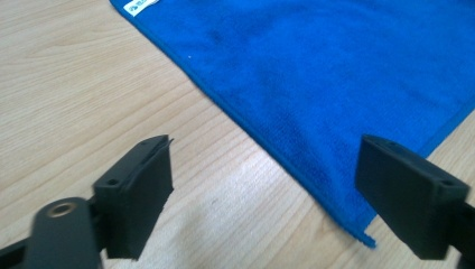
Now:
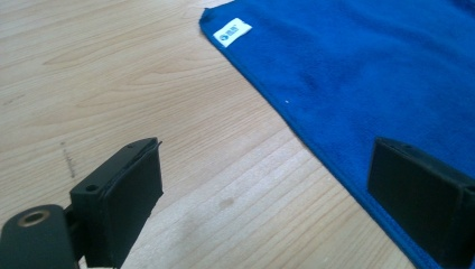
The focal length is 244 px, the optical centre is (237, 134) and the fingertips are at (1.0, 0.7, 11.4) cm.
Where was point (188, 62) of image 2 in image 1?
[94, 33]
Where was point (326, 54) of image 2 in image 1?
[233, 9]
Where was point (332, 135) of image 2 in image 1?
[234, 82]
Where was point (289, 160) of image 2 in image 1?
[186, 111]
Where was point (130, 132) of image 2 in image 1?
[18, 100]
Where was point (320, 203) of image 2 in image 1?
[215, 147]
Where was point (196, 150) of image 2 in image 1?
[87, 110]
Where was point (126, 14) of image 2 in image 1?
out of view
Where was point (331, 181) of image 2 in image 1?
[228, 124]
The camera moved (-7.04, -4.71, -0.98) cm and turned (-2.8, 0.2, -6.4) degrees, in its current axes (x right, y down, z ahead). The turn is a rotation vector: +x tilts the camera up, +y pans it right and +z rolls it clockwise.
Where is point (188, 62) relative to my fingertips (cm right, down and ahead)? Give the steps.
Match in image 1: (94, 33)
Lens distortion: small
With the camera's turn undone = (94, 33) rotated by (2.8, -0.2, 6.4) degrees = (103, 3)
Parallax in x = 103 - 188 = -85 px
Pixels from centre = 103 - 237 = -134 px
Depth = (focal length * move right - pixels from centre * move ahead) / parallax = (244 * (-7.04) - (-134) * (-0.98)) / (-85) = (-1717.76 - 131.32) / (-85) = -1849.08 / (-85) = 21.8 cm
Right of the camera = (x - centre x) * depth / focal length = (188 - 237) * 21.8 / 244 = -4.4 cm
Down from the camera = (y - centre y) * depth / focal length = (62 - 134) * 21.8 / 244 = -6.4 cm
Offset = (right, down, depth) - fingertips = (-4.4, -6.4, 21.8) - (1.0, 0.7, 11.4) = (-5.4, -7.1, 10.4) cm
If I closed now, would that point be between the fingertips? no
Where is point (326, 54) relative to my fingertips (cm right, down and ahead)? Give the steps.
Match in image 1: (233, 9)
Lens distortion: small
With the camera's turn undone = (233, 9) rotated by (2.8, -0.2, 6.4) degrees = (247, -6)
Parallax in x = 247 - 326 = -79 px
Pixels from centre = 247 - 237 = 10 px
Depth = (focal length * move right - pixels from centre * move ahead) / parallax = (244 * (-7.04) - 10 * (-0.98)) / (-79) = (-1717.76 - (-9.8)) / (-79) = -1707.96 / (-79) = 21.6 cm
Right of the camera = (x - centre x) * depth / focal length = (326 - 237) * 21.6 / 244 = 7.9 cm
Down from the camera = (y - centre y) * depth / focal length = (54 - 134) * 21.6 / 244 = -7.1 cm
Offset = (right, down, depth) - fingertips = (7.9, -7.1, 21.6) - (1.0, 0.7, 11.4) = (6.9, -7.8, 10.2) cm
If I closed now, would that point be between the fingertips? no
